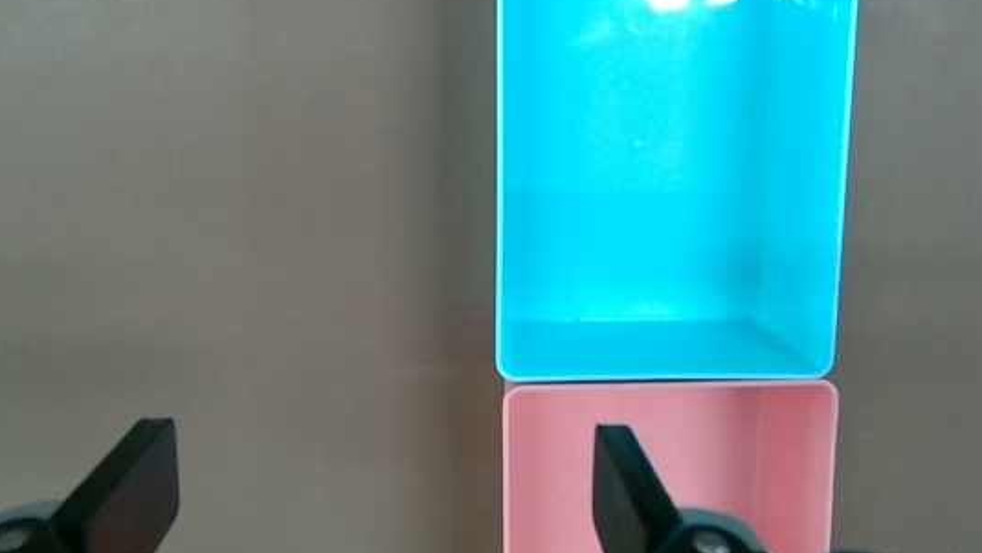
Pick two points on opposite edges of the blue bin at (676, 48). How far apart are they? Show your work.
Actual size ≈ 25.3 cm
Edge pixels: (499, 146), (847, 148)
Apparent size = sqrt((847 - 499)^2 + (148 - 146)^2) = 348 px
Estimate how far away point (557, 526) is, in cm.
62.5
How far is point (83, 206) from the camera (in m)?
0.598
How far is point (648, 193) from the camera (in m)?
0.590
